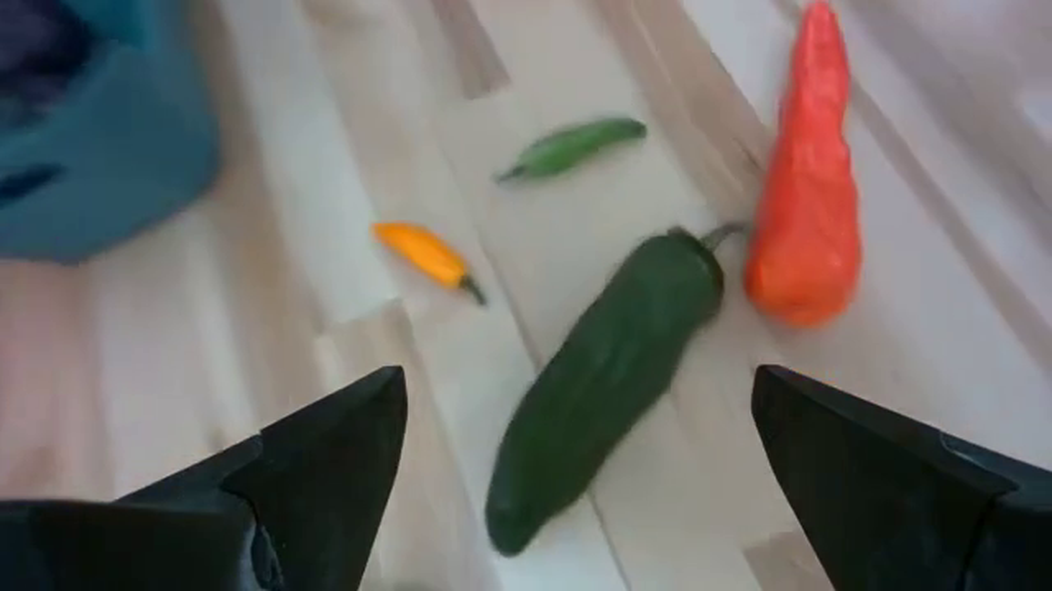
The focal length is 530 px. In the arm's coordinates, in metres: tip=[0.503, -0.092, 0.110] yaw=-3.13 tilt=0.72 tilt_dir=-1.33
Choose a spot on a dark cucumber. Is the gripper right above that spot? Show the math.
Dark cucumber: pixel (600, 386)
Going straight down, the gripper lands at: (606, 434)
Gap right in the picture ≈ -0.001 m
Gap up in the picture ≈ 0.015 m
Picture right, in the arm's axes = (cos(yaw), sin(yaw)) = (cos(-3.13), sin(-3.13)) = (-1.000, -0.012)
Picture up, in the arm's axes = (-sin(yaw), cos(yaw)) = (0.012, -1.000)
Move = gap right · picture right + gap up · picture up = -0.001 · (-1.000, -0.012) + 0.015 · (0.012, -1.000) = (0.001, -0.015) m
Target = tip + move = (0.503, -0.092) + (0.001, -0.015) = (0.504, -0.107) m
Distance to move = √(0.001² + (-0.015)²) = 0.015 m
Lined up (within 0.02 m)? 0.015 < 0.02, so yes
